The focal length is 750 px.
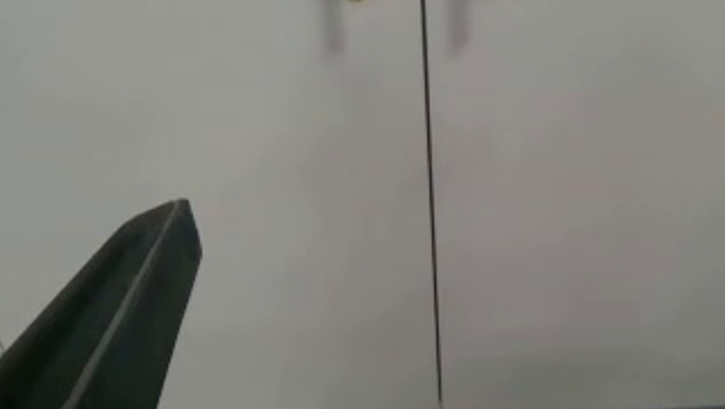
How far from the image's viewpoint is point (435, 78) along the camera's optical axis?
0.497 meters

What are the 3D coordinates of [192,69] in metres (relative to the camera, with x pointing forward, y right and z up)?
(0.501, -0.110, 0.087)

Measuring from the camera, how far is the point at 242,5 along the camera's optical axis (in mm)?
473

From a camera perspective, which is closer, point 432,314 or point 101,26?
point 101,26

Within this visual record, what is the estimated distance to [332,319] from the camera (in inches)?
25.42

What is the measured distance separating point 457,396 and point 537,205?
24.2cm

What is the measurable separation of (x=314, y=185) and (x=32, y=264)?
24.5 centimetres

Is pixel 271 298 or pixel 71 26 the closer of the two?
pixel 71 26

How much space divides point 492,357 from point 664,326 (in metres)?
0.157

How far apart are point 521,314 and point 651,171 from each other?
17.3cm

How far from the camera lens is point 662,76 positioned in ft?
1.601

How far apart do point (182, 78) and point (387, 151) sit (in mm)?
146

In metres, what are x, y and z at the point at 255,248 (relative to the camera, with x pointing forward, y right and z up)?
(0.597, -0.084, -0.037)

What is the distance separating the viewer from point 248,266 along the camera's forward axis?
2.000ft

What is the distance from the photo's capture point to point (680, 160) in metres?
0.528

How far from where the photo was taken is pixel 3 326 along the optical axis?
2.172 feet

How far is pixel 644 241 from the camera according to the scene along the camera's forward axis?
22.72 inches

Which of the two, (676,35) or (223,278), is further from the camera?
(223,278)

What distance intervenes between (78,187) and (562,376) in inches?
17.71

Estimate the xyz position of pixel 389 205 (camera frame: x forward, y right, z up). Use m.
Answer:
(0.567, 0.021, -0.002)

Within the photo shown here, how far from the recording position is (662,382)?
2.249 ft
